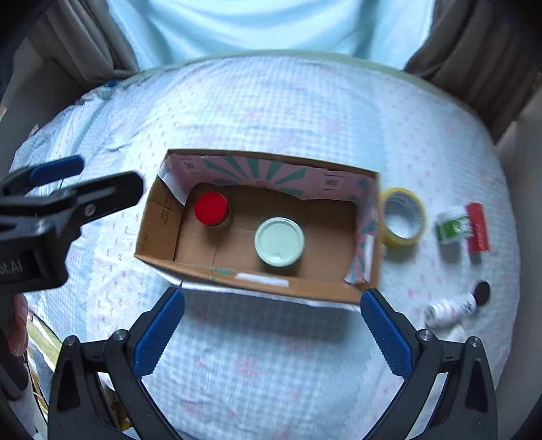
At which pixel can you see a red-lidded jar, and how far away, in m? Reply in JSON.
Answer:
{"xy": [211, 208], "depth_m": 0.308}

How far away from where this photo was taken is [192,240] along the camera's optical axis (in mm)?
340

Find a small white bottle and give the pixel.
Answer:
(450,308)

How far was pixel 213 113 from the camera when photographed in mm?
416

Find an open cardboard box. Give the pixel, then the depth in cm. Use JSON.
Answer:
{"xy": [156, 223], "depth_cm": 28.2}

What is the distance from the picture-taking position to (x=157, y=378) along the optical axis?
27.8cm

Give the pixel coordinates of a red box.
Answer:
[478,228]

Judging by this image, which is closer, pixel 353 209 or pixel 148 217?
pixel 148 217

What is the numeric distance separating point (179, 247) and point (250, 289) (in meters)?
0.18

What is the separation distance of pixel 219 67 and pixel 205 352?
28.33 inches

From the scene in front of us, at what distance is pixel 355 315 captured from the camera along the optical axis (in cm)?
29.1

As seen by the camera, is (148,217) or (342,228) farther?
(342,228)

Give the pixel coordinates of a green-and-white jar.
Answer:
(452, 226)

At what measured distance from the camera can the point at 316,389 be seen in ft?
0.85

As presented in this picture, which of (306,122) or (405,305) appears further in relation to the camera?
(306,122)

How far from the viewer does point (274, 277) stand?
0.28m

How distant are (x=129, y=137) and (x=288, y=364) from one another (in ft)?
2.14

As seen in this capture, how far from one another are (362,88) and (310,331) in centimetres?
55.7

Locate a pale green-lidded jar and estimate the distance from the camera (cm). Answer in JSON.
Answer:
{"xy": [279, 241], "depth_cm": 29.3}

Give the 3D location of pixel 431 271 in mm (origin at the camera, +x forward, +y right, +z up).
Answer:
(290, 290, -71)

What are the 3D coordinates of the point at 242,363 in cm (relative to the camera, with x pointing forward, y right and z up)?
(28.4, -4.7, -21.2)

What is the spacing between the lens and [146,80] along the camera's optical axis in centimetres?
51.4

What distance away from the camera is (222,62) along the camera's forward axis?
0.47m
